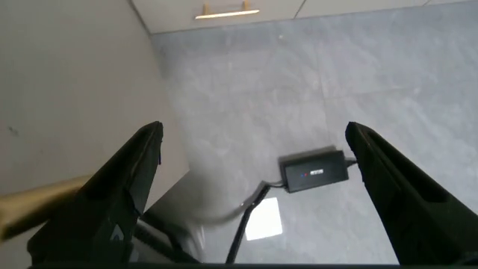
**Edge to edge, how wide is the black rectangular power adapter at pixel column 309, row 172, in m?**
0.096m

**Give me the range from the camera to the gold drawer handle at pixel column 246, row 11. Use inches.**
24.4in

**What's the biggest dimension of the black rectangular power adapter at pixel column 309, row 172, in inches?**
8.3in

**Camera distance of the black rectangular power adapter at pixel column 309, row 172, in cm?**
75.3cm

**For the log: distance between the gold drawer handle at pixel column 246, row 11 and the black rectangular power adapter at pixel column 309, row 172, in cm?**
49.3cm

